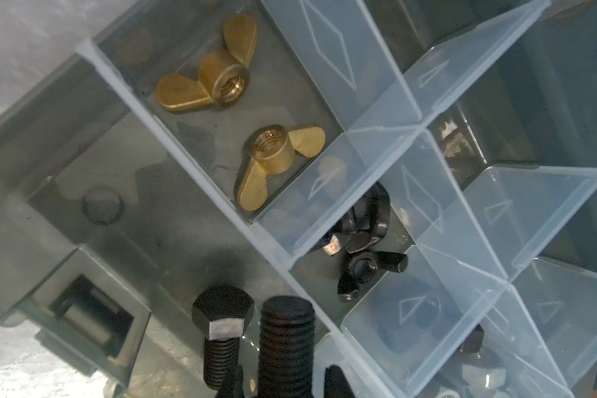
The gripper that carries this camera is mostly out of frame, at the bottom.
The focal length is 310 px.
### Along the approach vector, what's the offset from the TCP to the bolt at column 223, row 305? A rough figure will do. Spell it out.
four centimetres

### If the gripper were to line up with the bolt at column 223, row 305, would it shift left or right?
left

